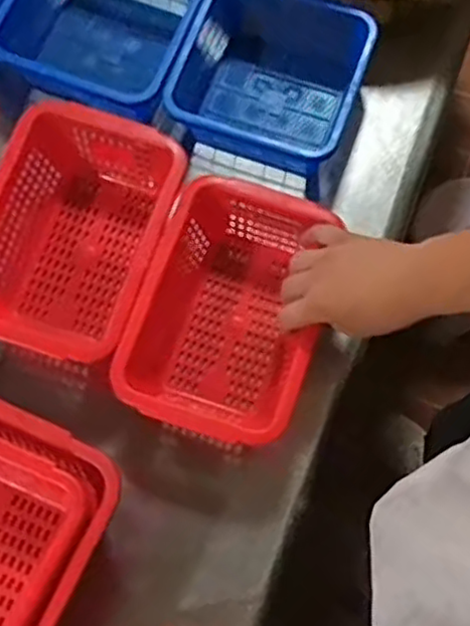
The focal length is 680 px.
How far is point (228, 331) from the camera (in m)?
0.599
